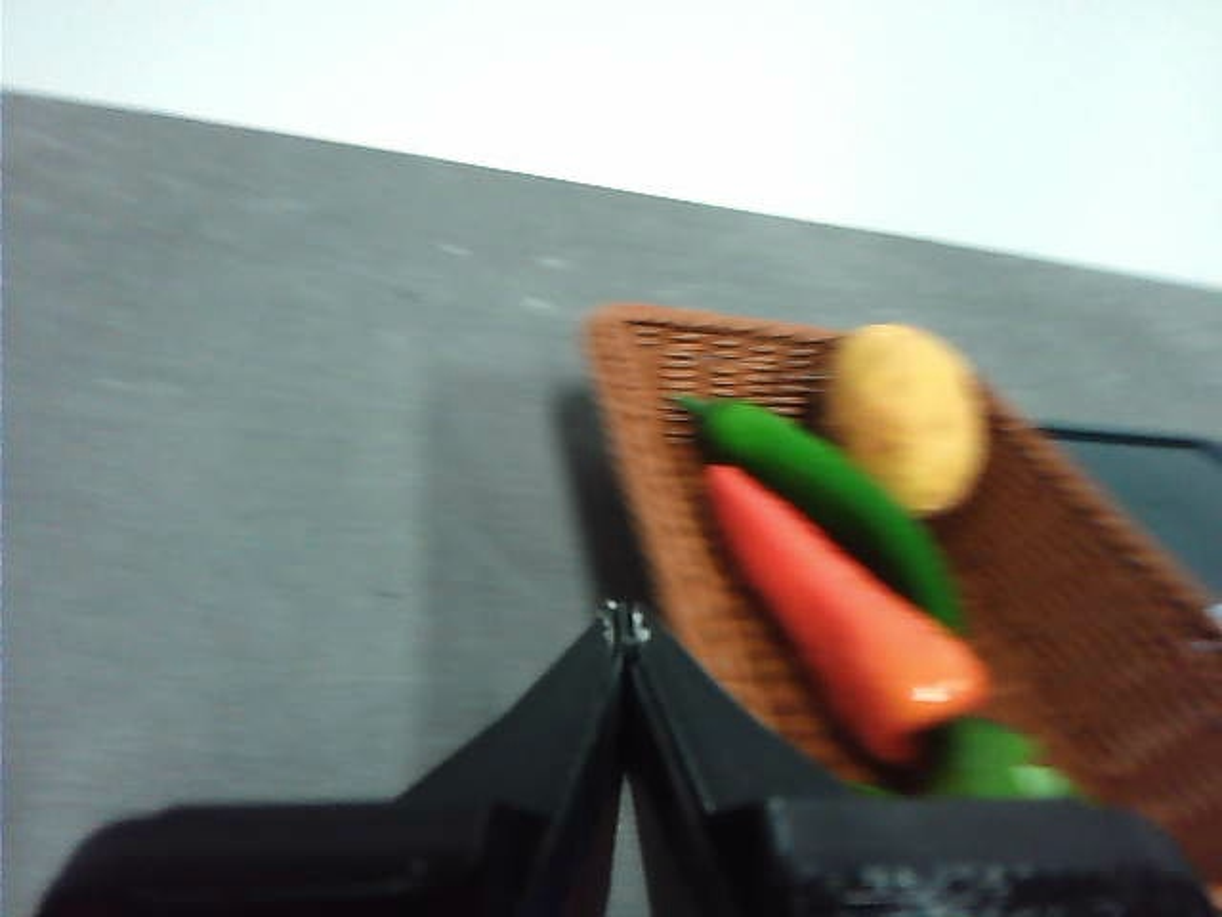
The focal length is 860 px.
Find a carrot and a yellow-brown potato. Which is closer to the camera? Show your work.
Carrot: at (898, 677), depth ≈ 24.9 cm
Yellow-brown potato: at (905, 405), depth ≈ 35.6 cm
Compare the depths: 24.9 < 35.6
Closer: carrot
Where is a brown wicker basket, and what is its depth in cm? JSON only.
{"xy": [1093, 631], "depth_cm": 31.1}
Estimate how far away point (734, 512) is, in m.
0.326
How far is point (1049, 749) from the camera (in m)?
0.293
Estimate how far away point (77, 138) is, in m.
0.555
